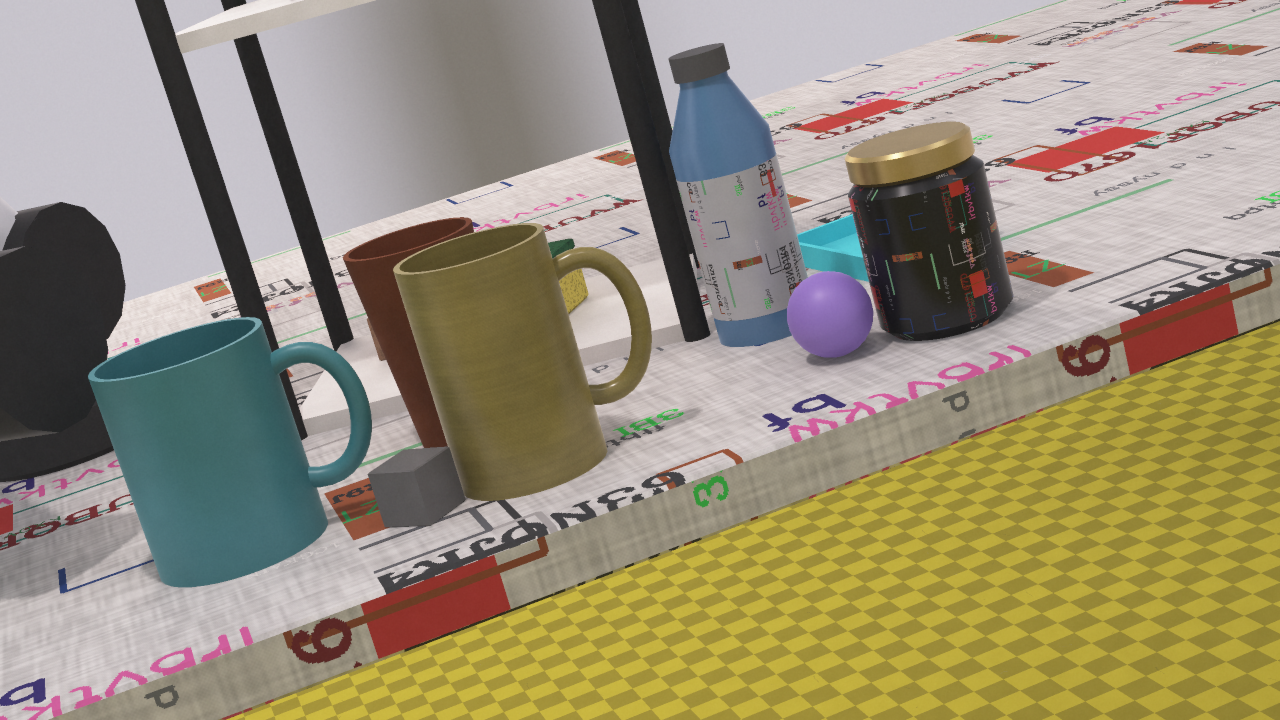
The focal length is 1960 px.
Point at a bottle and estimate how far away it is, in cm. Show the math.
Pixel: (733, 201)
Opposite edges: (695, 48), (772, 341)
Span in the image = sqrt((772 - 695)^2 + (341 - 48)^2) = 303 px
Real span: about 15.8 cm
Distance = focal length * real span / span in the image = 1960 * 15.8 / 303 = 102.2 cm
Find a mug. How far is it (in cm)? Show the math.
Pixel: (514, 357)
Opposite edges: (500, 226), (578, 476)
Span in the image = sqrt((578 - 500)^2 + (476 - 226)^2) = 262 px
Real span: about 12.6 cm
Distance = focal length * real span / span in the image = 1960 * 12.6 / 262 = 94.3 cm
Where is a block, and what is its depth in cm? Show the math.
Pixel: (416, 487)
Opposite edges: (376, 500), (457, 475)
Span in the image = sqrt((457 - 376)^2 + (500 - 475)^2) = 85 px
Real span: about 3.8 cm
Distance = focal length * real span / span in the image = 1960 * 3.8 / 85 = 87.6 cm
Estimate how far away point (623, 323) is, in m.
1.12
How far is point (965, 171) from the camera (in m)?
0.94
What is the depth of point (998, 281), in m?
0.96
